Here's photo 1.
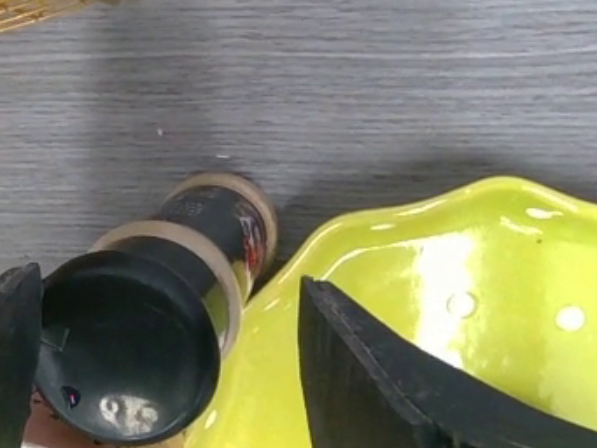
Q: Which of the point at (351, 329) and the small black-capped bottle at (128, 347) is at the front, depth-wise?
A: Should be the point at (351, 329).
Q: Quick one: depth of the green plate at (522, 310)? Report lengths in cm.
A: It's about 25.3 centimeters away.
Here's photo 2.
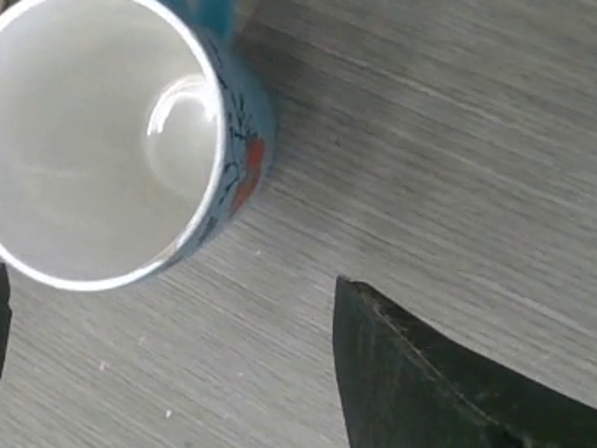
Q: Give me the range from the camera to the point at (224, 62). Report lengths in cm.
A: About 19.7 centimeters from the camera.
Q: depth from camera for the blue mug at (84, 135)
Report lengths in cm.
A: The blue mug at (84, 135) sits about 23.9 centimeters away.
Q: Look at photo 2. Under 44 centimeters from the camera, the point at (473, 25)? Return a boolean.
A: true
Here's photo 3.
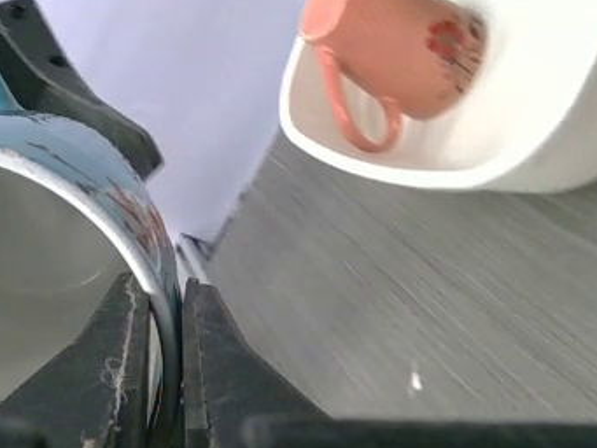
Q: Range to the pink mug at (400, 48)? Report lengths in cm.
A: 49.4 centimeters.
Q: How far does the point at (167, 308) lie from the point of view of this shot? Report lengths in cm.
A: Roughly 11.9 centimeters.
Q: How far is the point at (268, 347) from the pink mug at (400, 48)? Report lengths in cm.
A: Around 26.6 centimeters, point to point.
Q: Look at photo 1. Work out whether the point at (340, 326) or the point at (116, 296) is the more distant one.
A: The farther one is the point at (116, 296).
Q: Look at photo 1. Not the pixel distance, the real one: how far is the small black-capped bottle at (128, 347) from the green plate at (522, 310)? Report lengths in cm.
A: Roughly 15.1 centimeters.
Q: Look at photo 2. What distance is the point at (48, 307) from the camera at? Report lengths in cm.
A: Its depth is about 31.8 centimeters.
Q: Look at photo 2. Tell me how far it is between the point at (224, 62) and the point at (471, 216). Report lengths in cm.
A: I'd say 11.7 centimeters.
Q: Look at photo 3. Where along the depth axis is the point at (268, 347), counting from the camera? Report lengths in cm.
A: Close to 62.7 centimeters.
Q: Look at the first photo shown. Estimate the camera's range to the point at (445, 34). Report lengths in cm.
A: The point at (445, 34) sits about 24.1 centimeters away.
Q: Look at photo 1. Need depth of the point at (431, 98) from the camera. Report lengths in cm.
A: Roughly 24.5 centimeters from the viewpoint.
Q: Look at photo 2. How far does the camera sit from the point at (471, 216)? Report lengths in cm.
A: 27.5 centimeters or so.
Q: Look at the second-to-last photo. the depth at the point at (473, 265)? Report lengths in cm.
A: I'd say 27.6 centimeters.
